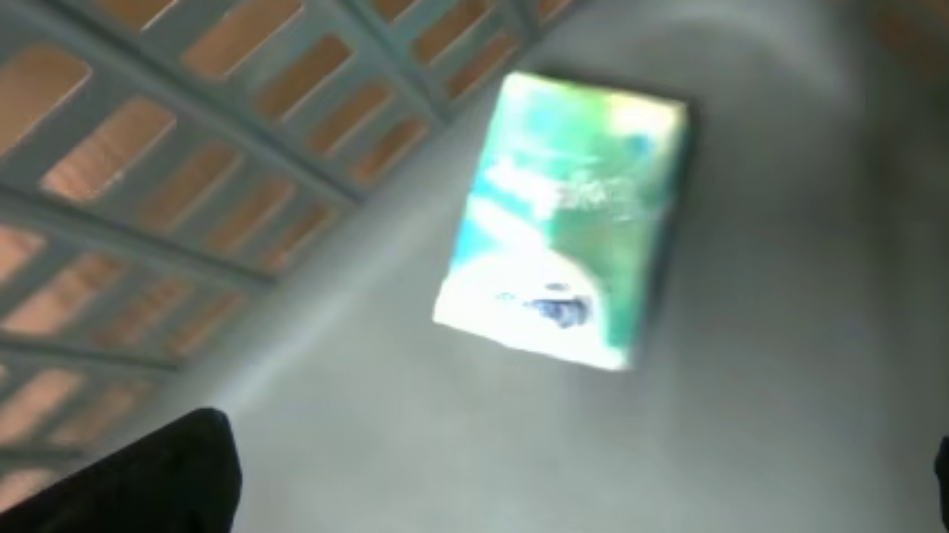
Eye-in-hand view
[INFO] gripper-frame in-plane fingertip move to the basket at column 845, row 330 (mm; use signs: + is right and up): (75, -52)
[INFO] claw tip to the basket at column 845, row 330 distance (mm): 133
